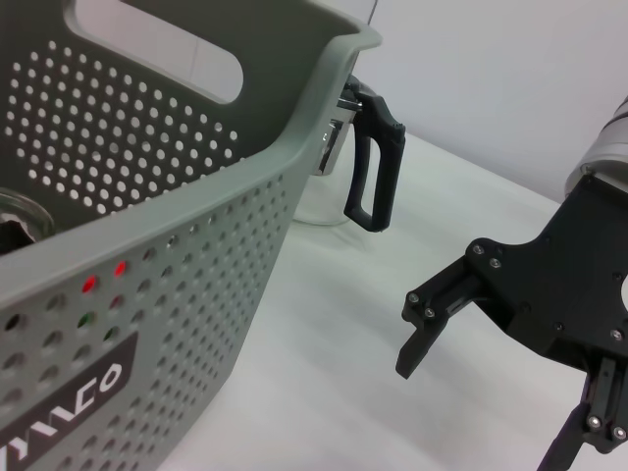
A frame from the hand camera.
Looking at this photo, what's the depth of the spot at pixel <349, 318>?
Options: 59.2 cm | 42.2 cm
42.2 cm
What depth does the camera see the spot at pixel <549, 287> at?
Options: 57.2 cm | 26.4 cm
26.4 cm
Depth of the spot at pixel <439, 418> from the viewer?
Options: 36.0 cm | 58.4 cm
36.0 cm
